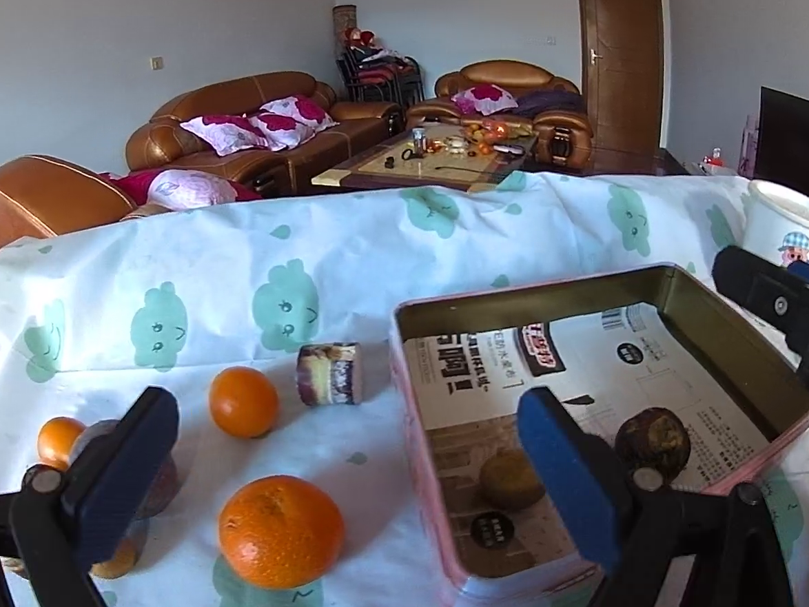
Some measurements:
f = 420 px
Q: Compared with the pink tin tray @ (430, 479), is the small tin @ (329, 374) down or up in the picture?
(A) down
(B) up
A: (B)
Q: Is the small tin @ (329, 374) narrow enough to fit in a gripper that opens to 4.5 centimetres?
(A) No
(B) Yes
A: (B)
Q: In the camera view, which way is the dark brown fruit @ (652, 439) from the small tin @ (329, 374): left or right?
(A) right
(B) left
A: (A)
Q: Would a robot that picked up the large orange @ (281, 529) and carried it to the smaller orange @ (243, 400) need to move it farther from the camera or closer to the camera?
(A) closer
(B) farther
A: (B)
Q: Which way does the small tin @ (329, 374) have to go in the picture to reach the yellowish fruit @ (508, 479)? Up or down?
(A) up
(B) down
A: (B)
Q: Seen from the camera, does the small tin @ (329, 374) appear closer or farther than the pink tin tray @ (430, 479)?
(A) closer
(B) farther
A: (B)
Q: To put the smaller orange @ (243, 400) where the dark brown fruit @ (652, 439) is, should it go right or left in the photo?
(A) left
(B) right
A: (B)
Q: Which way, left or right, should the large orange @ (281, 529) be dragged across the image to reach the pink tin tray @ (430, 479)?
(A) left
(B) right
A: (B)
